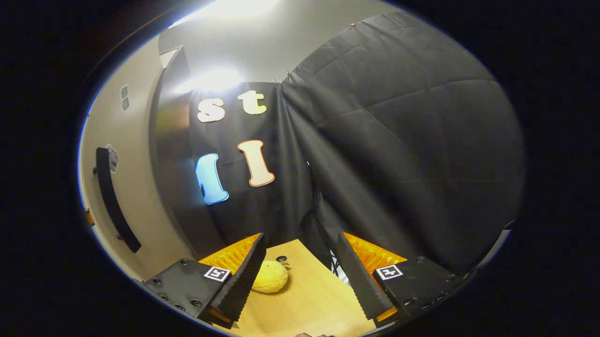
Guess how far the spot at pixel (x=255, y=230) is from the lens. 77.6cm
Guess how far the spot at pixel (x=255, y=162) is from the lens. 85.8cm
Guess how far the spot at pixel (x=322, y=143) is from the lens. 83.9cm
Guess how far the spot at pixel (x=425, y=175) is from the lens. 39.3cm
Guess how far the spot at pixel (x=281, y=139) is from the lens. 101.1cm
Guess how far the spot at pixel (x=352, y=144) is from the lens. 65.1cm
